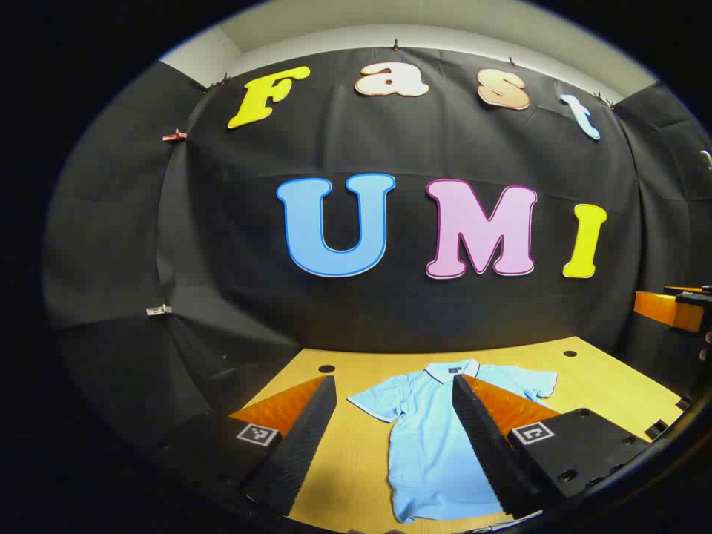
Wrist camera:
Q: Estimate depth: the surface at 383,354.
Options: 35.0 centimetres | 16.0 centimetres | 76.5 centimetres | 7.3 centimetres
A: 76.5 centimetres
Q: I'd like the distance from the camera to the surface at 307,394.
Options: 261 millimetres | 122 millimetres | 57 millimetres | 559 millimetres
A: 122 millimetres
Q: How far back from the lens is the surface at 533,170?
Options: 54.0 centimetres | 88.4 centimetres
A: 54.0 centimetres
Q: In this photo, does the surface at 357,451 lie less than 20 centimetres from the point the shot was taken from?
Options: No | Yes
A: No
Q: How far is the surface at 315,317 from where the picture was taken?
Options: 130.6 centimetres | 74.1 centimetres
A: 74.1 centimetres
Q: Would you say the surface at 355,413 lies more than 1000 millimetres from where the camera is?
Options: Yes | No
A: No
